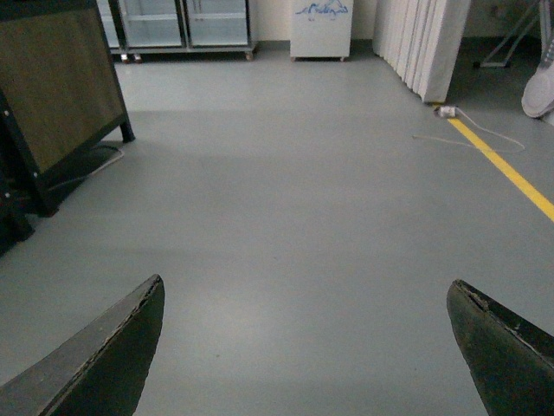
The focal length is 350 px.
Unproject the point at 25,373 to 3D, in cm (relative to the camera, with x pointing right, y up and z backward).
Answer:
(-4.6, -2.9, -6.2)

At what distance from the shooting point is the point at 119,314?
0.079 metres

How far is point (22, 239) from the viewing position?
1010 millimetres

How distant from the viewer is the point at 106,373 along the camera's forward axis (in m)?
0.071

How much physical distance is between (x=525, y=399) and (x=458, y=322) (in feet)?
0.077

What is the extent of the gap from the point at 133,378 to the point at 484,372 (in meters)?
0.085

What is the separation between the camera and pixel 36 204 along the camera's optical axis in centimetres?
111.4

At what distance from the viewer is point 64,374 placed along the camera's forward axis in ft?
0.205

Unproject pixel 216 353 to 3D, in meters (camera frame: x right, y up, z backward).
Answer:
(-0.119, -0.278, -0.677)

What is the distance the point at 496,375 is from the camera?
80 millimetres

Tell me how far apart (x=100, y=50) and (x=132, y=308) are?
1670mm

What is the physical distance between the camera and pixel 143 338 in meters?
0.084

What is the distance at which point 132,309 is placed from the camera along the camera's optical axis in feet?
0.263
